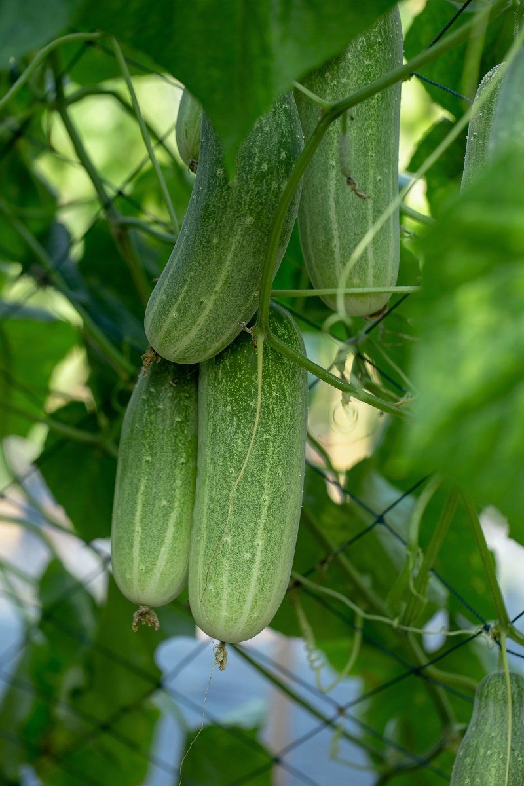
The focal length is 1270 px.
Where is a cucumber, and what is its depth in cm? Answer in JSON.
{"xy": [260, 494], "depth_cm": 60.1}
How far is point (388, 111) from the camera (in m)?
0.606
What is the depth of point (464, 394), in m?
0.434
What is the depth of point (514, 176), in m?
0.445
